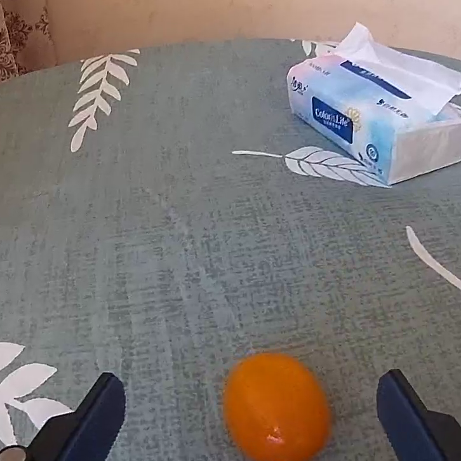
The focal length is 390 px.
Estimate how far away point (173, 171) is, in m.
0.256
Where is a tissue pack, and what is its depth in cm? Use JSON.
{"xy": [348, 100], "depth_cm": 24.9}
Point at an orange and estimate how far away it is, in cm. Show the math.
Position in the image: (277, 415)
Edges: (226, 426), (324, 393)
Size in the image = sqrt((324 - 226)**2 + (426 - 393)**2) = 103 px
Real size ~ 3.6 cm
Distance from the camera = focal length * real size / size in the image = 390 * 3.6 / 103 = 13.6 cm
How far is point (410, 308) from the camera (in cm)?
18.6
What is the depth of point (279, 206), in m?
0.232
